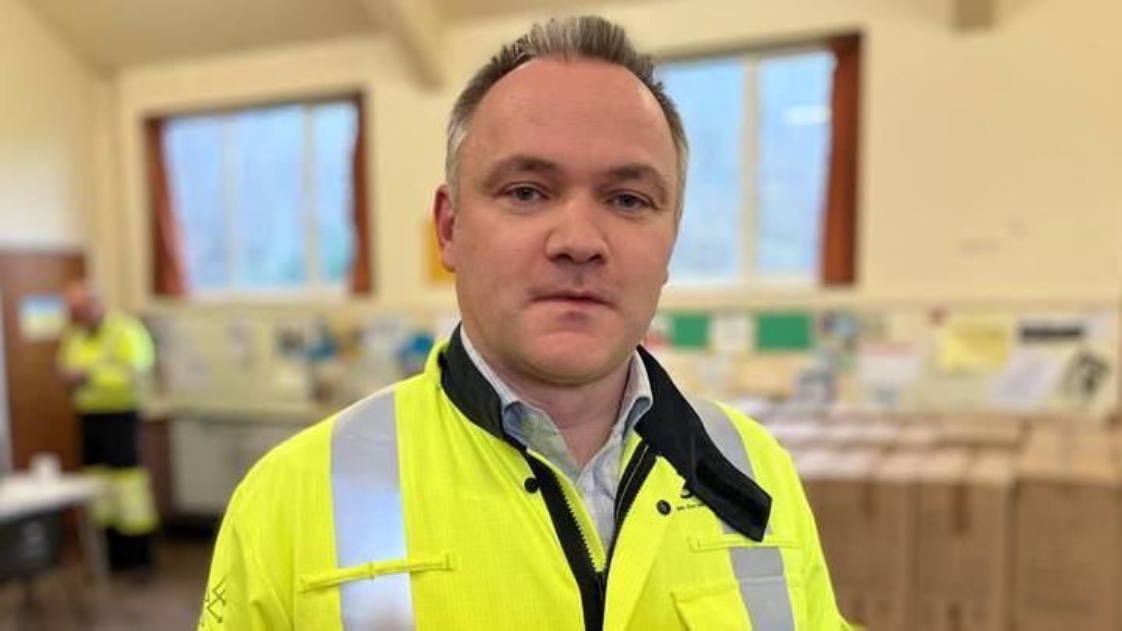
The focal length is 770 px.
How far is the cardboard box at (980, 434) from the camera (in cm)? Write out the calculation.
Endpoints: (937, 431), (1025, 432)
Physical span ≈ 28.5 cm
Span in pixels = √((1025 - 937)² + (432 - 431)²) = 88 px
Distance = focal length · physical span / span in pixels = 770 · 28.5 / 88 = 249.4 cm
